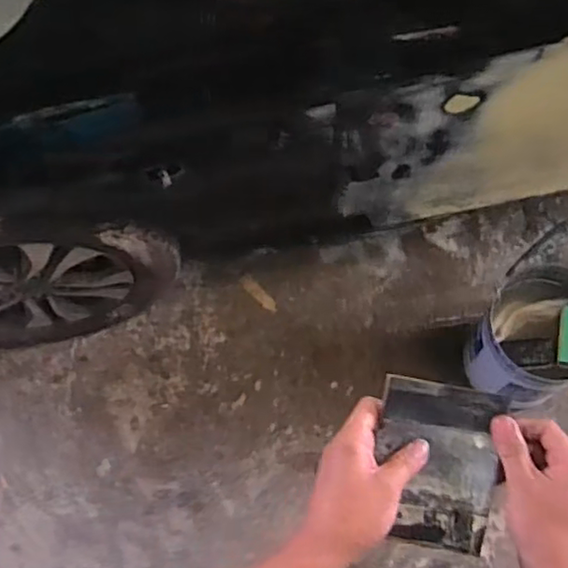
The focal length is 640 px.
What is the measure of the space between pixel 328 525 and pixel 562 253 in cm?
155.1

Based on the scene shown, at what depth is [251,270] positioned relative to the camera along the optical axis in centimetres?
177.6

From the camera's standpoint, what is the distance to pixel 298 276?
174.5 cm

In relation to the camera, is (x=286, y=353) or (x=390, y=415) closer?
(x=390, y=415)

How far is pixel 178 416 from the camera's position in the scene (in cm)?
167.2

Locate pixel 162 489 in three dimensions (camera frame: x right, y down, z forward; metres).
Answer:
(-0.307, 0.529, 1.616)

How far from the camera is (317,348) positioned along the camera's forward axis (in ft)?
5.560

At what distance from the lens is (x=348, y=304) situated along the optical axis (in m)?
1.751

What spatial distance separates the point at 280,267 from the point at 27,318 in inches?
25.21

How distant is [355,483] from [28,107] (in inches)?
50.74

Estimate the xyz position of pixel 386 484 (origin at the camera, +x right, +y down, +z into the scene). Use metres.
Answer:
(0.082, 0.159, 0.488)

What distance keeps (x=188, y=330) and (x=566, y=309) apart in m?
0.963

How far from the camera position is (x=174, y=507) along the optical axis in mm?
1593

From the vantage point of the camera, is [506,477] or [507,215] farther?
[507,215]

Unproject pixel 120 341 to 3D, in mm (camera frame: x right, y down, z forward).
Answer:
(-438, 161, 1760)

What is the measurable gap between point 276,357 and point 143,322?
381 millimetres

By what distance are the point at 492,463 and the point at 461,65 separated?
2.427ft

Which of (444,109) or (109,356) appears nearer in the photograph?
(444,109)

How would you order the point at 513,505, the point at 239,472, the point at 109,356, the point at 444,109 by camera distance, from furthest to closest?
the point at 109,356 → the point at 239,472 → the point at 444,109 → the point at 513,505

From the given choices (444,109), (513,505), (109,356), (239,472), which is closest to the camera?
(513,505)

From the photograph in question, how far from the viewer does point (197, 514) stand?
1.566 m

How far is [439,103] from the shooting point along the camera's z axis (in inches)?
43.55

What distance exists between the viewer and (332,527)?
465 mm
